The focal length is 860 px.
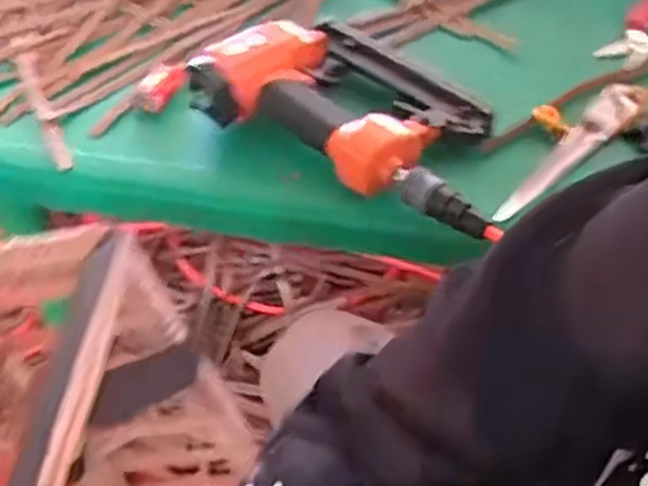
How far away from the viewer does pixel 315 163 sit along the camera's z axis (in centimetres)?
66.7

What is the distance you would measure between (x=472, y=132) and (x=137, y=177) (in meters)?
0.274

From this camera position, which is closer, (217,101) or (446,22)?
(217,101)

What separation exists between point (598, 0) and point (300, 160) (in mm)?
331

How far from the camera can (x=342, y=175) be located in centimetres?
65.1

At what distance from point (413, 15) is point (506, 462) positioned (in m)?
0.535

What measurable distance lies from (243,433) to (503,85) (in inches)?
17.40

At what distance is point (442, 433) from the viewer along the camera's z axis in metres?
0.336

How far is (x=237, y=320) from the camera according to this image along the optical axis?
1159 mm

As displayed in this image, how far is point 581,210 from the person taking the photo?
33.7 centimetres

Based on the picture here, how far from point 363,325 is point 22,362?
9.59 inches

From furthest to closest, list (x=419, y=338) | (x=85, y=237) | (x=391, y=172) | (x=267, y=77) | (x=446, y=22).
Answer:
1. (x=446, y=22)
2. (x=267, y=77)
3. (x=391, y=172)
4. (x=85, y=237)
5. (x=419, y=338)

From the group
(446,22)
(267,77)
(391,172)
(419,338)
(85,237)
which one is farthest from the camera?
(446,22)

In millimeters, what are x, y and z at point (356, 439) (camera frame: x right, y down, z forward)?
(12, 76, 331)

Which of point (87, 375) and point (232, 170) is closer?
point (87, 375)

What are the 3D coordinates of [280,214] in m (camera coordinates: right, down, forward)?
(-0.034, -0.022, 0.668)

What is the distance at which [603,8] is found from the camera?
792 mm

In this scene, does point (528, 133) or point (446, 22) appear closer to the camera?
point (528, 133)

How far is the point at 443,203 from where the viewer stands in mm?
604

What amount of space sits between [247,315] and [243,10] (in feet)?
1.513

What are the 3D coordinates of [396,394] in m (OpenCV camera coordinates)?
(0.029, 0.060, 0.339)

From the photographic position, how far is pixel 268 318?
116.2cm

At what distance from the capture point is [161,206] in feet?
2.275
